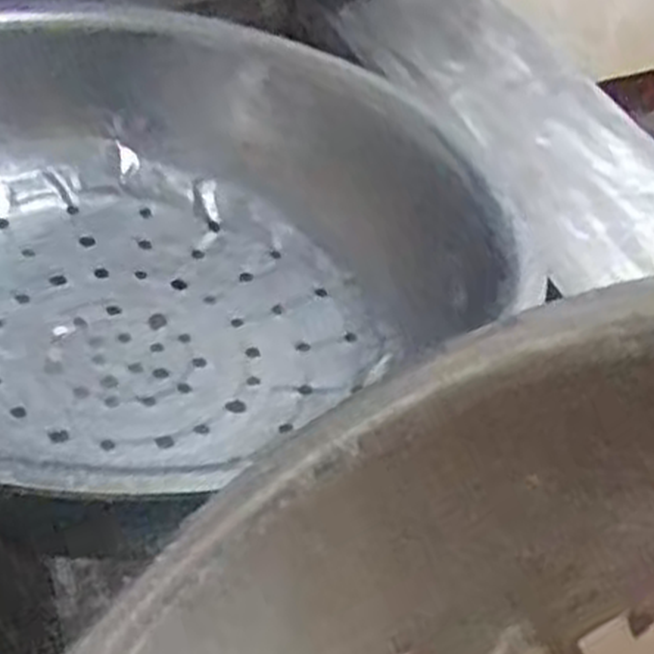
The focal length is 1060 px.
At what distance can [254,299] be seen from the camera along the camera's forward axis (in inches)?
41.45

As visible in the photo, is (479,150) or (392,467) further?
(479,150)

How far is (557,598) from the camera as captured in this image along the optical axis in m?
0.655

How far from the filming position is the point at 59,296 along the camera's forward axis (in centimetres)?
99.9

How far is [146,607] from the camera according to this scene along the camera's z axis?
57.1 cm

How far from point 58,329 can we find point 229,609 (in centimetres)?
44.6

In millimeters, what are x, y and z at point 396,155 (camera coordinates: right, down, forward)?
(70, -171, 1046)

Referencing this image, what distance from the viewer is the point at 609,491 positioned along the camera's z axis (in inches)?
24.64

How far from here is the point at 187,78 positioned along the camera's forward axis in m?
1.050

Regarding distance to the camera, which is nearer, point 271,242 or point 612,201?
point 612,201

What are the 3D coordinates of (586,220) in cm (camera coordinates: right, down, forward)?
(22.8, -9.3, 91.3)

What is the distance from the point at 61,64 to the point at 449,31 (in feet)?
1.750

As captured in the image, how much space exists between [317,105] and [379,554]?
0.578 m

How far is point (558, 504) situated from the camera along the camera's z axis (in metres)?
0.627

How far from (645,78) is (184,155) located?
1846mm

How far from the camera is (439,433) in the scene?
0.588 meters

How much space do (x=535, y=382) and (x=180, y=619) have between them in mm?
229

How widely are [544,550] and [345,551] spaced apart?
0.413 ft

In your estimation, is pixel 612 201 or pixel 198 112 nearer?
pixel 612 201

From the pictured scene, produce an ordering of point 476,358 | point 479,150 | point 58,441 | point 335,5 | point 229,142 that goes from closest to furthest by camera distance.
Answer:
point 476,358 → point 58,441 → point 479,150 → point 229,142 → point 335,5

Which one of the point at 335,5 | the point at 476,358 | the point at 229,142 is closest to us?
the point at 476,358

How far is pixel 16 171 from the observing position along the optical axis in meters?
1.077

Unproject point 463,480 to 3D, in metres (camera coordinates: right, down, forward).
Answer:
(0.078, 0.088, 0.609)
